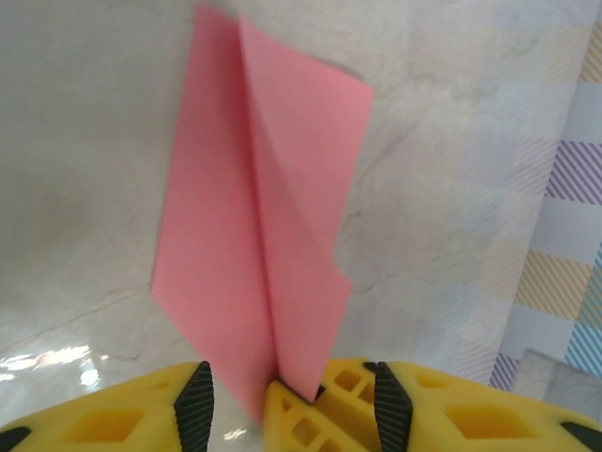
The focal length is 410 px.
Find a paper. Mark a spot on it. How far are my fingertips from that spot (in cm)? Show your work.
Where the fingertips would meet: pixel (292, 381), depth ~ 9.3 cm
Paper: pixel (249, 283), depth ~ 16.7 cm
Forward = object depth - fingertip depth = 16.7 - 9.3 = 7.4 cm
Right of the fingertips ~ -1.7 cm
Down from the fingertips ~ -1.2 cm
Distance = sqrt(forward**2 + right**2 + down**2) = sqrt(7.4**2 + (-1.7)**2 + (-1.2)**2) = 7.7 cm
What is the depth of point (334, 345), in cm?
23.2
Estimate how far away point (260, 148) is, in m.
0.152
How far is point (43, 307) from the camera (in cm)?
10.9
